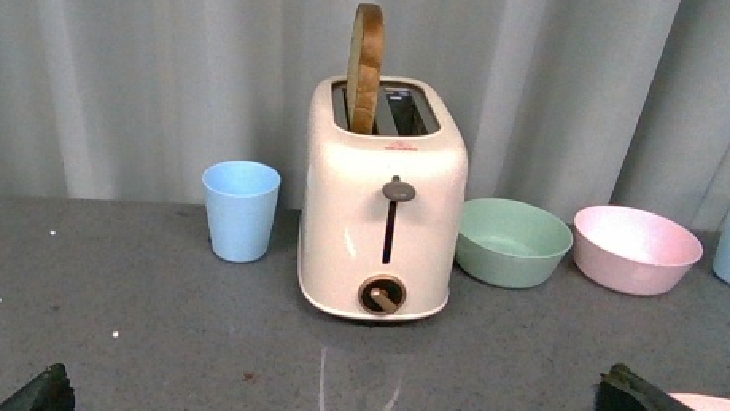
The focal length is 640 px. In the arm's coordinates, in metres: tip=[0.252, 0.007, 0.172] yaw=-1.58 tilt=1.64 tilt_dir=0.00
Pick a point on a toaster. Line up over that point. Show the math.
Toaster: at (380, 201)
Going straight down, the gripper lands: below the image
Offset right in the image ≈ 0.077 m
Offset up in the image ≈ 0.379 m
Image right, in the arm's axes = (cos(yaw), sin(yaw)) = (cos(-1.58), sin(-1.58)) = (-0.009, -1.000)
Image up, in the arm's axes = (-sin(yaw), cos(yaw)) = (1.000, -0.009)
Move = offset right × image right + offset up × image up = 0.077 × (-0.009, -1.000) + 0.379 × (1.000, -0.009) = (0.378, -0.080) m
Target = tip + move = (0.252, 0.007) + (0.378, -0.080) = (0.630, -0.073) m
Distance to move = √(0.378² + (-0.080)²) = 0.386 m
Lined up before moving (within 0.02 m)? 0.386 ≥ 0.02, so no
